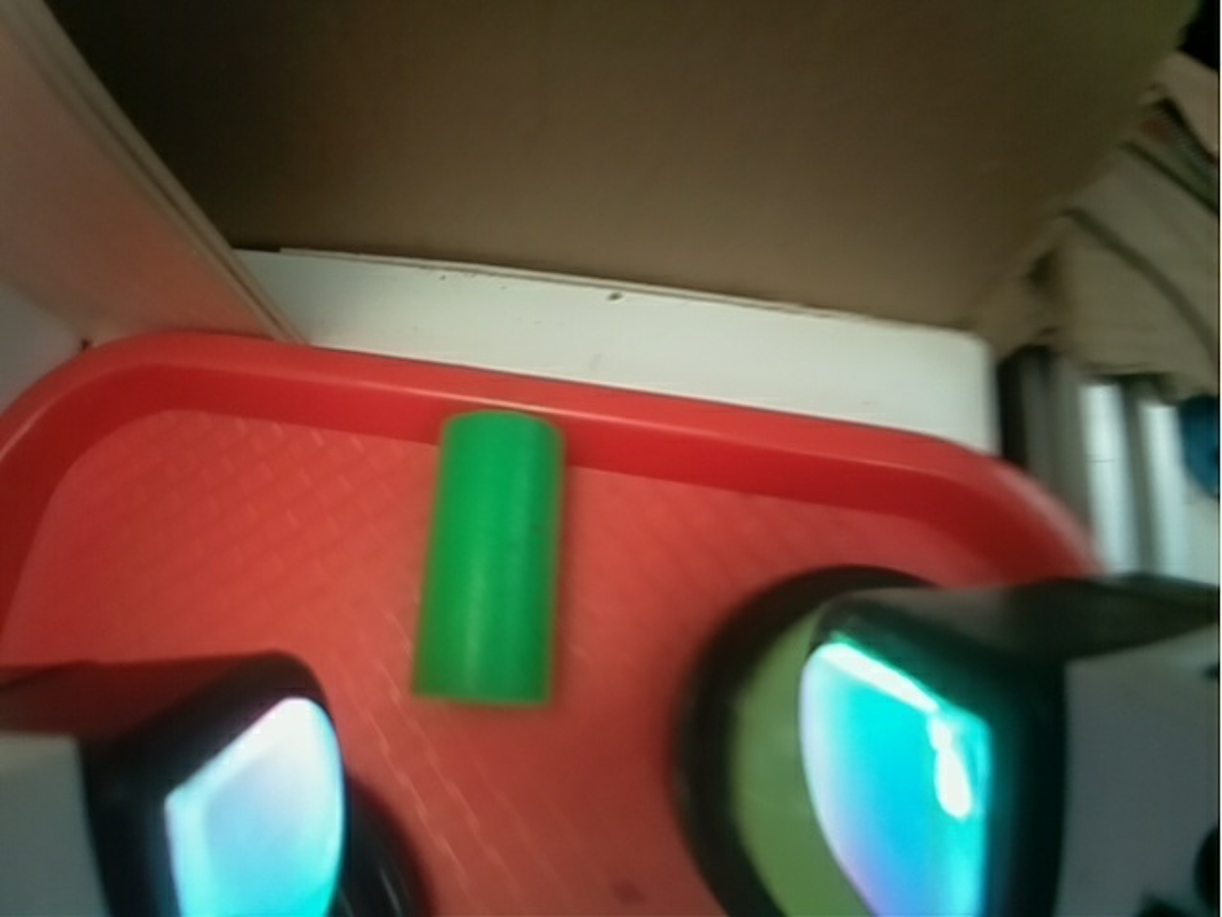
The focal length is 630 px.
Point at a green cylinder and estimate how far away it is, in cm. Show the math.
Location: (489, 572)
Edge pixels: (480, 702), (501, 413)
Span in pixels = √((501 - 480)² + (702 - 413)²) = 290 px
Actual span ≈ 6.2 cm
Depth = focal length · actual span / span in pixels = 630 · 6.2 / 290 = 13.5 cm
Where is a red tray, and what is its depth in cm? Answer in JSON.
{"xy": [214, 495], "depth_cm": 16.9}
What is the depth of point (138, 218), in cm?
12.4
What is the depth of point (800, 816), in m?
0.110
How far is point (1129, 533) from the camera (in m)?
0.153
